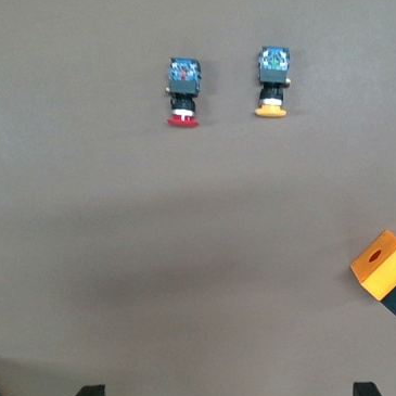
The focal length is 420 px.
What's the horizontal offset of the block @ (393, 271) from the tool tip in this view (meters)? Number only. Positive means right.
0.180

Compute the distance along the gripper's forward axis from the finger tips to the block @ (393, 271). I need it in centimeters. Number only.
34.6

